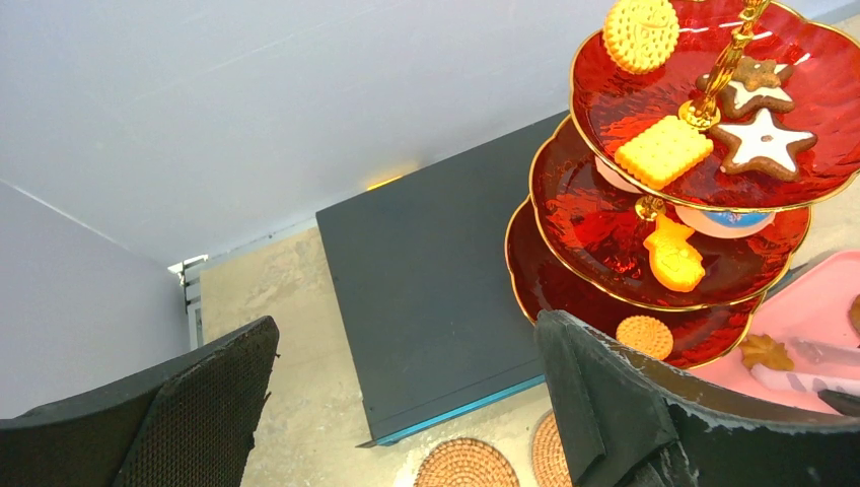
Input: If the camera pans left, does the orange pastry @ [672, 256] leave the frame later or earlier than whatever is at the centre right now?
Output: earlier
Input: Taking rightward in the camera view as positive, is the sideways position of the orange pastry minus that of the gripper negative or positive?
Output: positive
